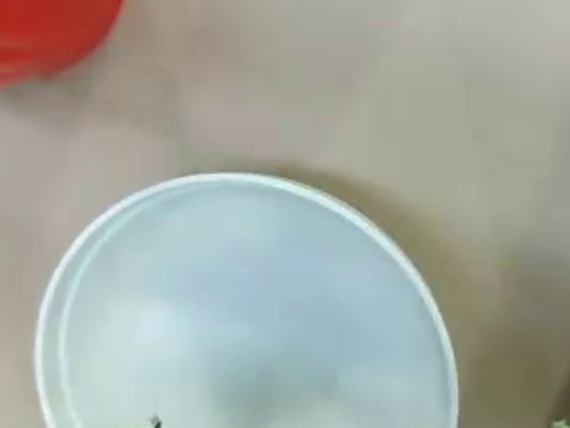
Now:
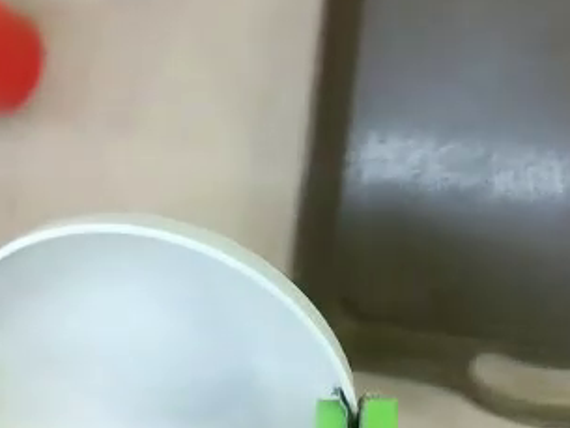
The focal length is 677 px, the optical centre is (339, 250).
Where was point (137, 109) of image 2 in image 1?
[303, 135]
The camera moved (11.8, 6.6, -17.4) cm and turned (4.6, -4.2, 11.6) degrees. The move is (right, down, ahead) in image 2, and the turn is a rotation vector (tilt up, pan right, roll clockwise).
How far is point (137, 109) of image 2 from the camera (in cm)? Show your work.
Same point in image 1: (303, 135)
Lens distortion: too large to triangulate
Depth by eye ≈ 38.0 cm
